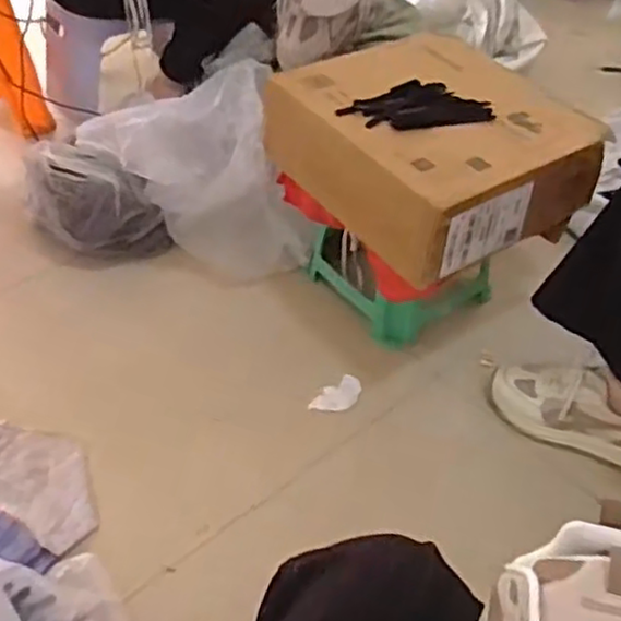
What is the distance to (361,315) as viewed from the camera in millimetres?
1259

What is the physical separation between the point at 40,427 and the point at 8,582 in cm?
27.2

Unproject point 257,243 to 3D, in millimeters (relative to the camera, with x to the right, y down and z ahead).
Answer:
(-94, -118, 1320)

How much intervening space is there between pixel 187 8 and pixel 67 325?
2.513ft

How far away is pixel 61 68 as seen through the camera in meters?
1.729

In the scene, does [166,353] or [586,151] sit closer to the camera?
[586,151]

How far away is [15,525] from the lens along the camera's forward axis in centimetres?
98.1

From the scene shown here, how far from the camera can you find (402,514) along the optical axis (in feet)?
3.353

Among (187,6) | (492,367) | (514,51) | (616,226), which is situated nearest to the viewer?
(616,226)

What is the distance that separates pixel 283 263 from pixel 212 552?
1.789 ft

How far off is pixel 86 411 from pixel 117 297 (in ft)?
0.844

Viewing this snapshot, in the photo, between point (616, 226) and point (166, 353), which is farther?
point (166, 353)

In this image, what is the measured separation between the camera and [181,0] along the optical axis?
61.97 inches

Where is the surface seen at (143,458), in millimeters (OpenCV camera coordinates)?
(-233, 206, 1070)

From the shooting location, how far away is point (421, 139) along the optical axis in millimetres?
1014

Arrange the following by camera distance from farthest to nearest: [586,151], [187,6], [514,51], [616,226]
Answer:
1. [514,51]
2. [187,6]
3. [586,151]
4. [616,226]

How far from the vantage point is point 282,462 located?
108.0cm

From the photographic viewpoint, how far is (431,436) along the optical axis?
109.7cm

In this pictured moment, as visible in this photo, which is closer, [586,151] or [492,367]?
[586,151]

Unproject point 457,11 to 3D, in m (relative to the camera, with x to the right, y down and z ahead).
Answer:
(0.383, -0.776, 1.900)

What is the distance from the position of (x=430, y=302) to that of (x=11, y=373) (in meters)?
0.662

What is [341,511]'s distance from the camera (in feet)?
3.387

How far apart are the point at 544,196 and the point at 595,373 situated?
0.258m
